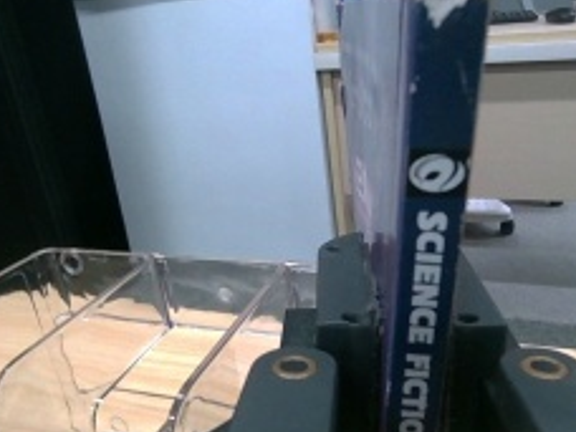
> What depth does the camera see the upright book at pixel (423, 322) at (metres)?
0.07
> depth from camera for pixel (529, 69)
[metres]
1.28
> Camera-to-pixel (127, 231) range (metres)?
1.91
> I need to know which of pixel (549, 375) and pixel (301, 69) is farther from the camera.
pixel (301, 69)
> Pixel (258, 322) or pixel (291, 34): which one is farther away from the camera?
pixel (291, 34)
